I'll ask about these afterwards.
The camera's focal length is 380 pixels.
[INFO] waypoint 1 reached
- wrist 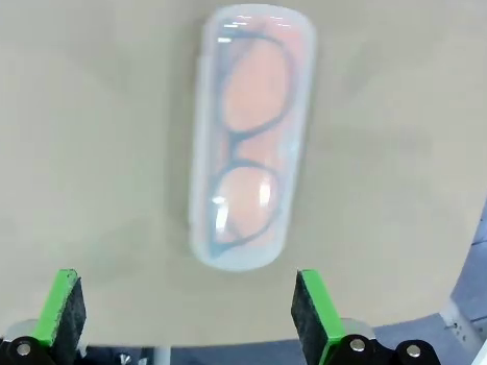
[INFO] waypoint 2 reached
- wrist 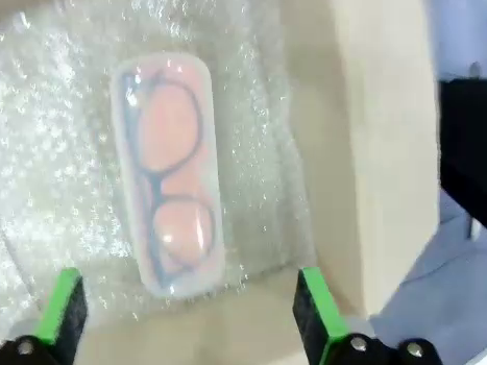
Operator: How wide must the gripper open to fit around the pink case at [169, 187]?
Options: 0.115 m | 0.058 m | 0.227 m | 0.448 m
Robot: 0.058 m
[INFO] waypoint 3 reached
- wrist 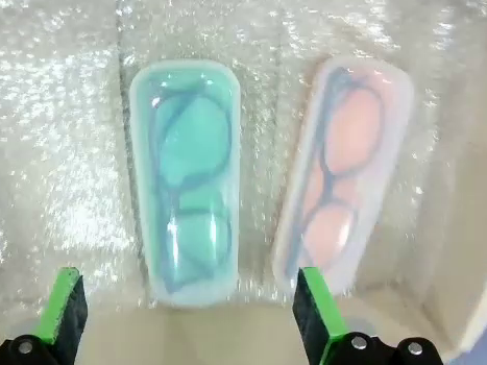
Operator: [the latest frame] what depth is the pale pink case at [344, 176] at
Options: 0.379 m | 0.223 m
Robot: 0.223 m
